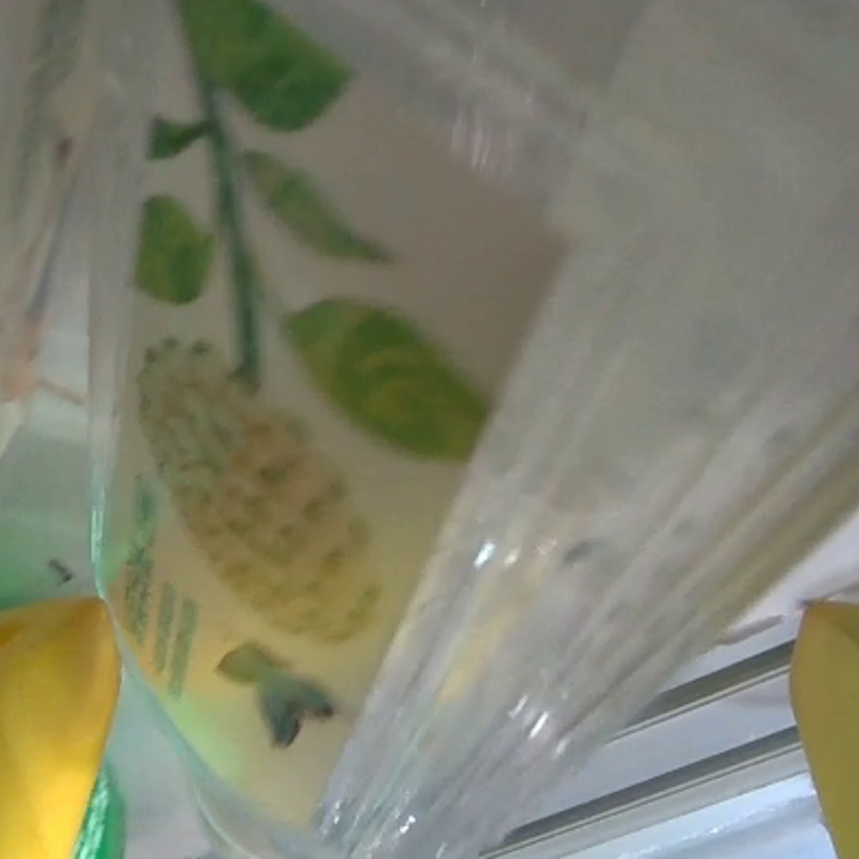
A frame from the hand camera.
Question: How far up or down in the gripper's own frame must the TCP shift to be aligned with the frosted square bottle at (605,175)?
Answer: Up by 1.6 in

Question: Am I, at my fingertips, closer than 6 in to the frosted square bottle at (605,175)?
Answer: Yes

